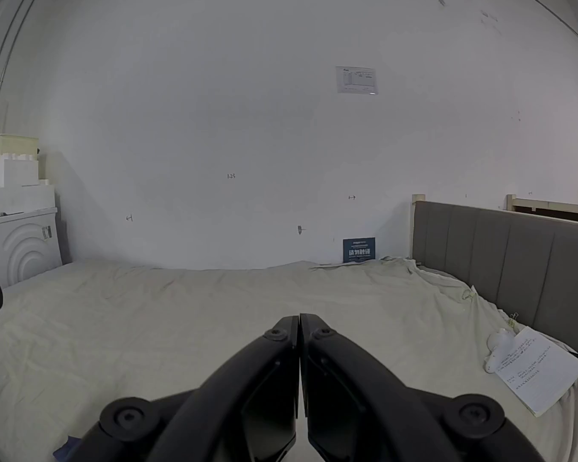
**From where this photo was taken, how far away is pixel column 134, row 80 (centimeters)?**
108.5 cm

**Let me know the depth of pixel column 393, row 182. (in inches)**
47.2 in

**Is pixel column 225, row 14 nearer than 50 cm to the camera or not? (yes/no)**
no

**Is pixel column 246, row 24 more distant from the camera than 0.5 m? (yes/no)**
yes

